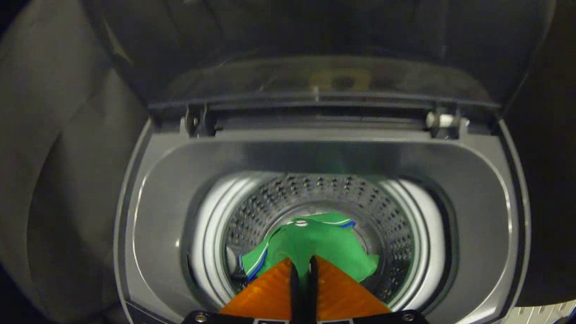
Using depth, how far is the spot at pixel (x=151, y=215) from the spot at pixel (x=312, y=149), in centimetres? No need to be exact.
Around 17cm.

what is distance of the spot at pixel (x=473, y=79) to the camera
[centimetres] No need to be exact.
Approximately 14cm.

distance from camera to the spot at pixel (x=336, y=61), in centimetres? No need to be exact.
Depth: 16cm.

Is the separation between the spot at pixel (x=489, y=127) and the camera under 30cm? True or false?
True

